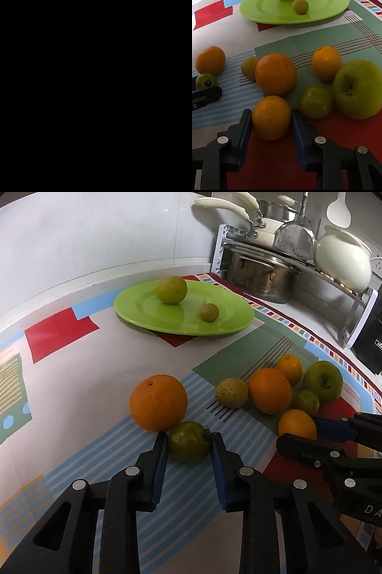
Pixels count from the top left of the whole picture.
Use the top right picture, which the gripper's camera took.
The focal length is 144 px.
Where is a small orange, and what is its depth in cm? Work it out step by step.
Location: (271, 117)
Edges: (251, 118), (290, 118)
Span in the image = 290 − 251 = 39 px
Physical span ≈ 3.0 cm
Depth = focal length × physical span ÷ span in the image = 144 × 3.0 ÷ 39 = 11.1 cm
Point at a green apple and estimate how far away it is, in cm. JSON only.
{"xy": [360, 88], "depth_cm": 8.9}
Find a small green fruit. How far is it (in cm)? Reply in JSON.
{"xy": [300, 6], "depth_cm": 21.3}
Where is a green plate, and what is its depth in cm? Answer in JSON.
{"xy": [329, 2], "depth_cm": 23.3}
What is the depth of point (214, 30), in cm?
26.4
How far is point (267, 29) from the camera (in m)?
0.224
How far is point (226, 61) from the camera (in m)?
0.198
